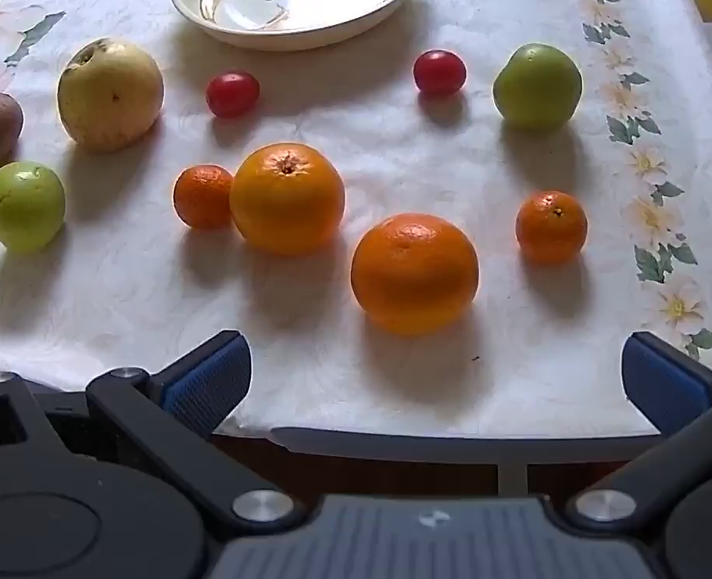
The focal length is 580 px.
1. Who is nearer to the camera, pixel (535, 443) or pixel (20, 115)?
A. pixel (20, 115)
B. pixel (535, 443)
B
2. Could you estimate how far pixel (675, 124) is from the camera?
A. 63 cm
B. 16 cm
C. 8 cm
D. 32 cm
D
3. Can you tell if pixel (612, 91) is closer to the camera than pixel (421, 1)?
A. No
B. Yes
B
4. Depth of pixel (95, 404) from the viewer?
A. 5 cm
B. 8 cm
B
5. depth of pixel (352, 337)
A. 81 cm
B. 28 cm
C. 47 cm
B
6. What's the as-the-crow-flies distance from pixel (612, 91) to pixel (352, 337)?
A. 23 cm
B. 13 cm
A
